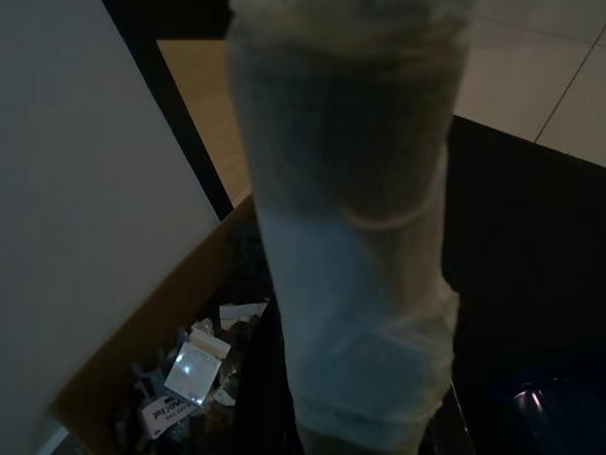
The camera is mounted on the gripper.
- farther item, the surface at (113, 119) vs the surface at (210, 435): the surface at (210, 435)
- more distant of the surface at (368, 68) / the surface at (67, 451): the surface at (67, 451)
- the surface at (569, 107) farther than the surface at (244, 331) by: 39.1 cm
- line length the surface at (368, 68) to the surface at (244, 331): 65.7 cm
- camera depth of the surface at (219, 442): 65.5 cm
